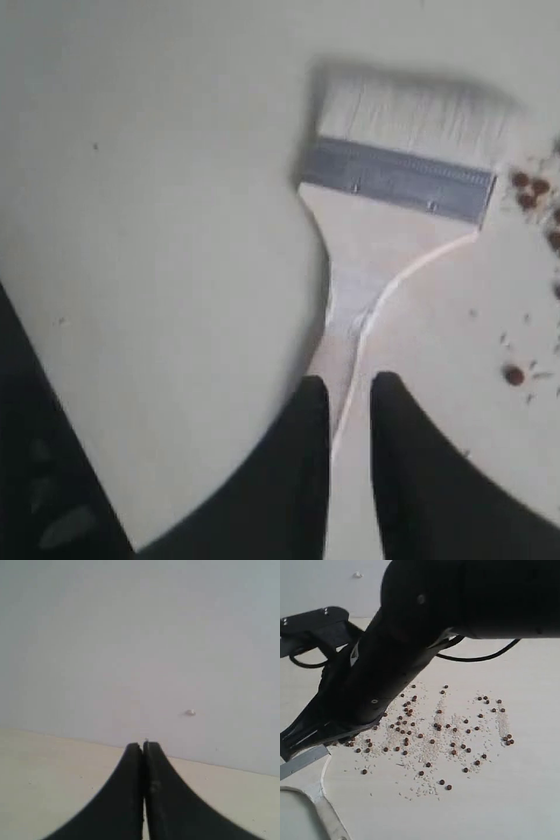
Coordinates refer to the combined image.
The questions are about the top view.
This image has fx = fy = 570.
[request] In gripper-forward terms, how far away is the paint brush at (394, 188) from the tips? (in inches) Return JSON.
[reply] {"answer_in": 7.0}
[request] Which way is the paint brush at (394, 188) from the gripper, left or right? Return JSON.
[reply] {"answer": "right"}
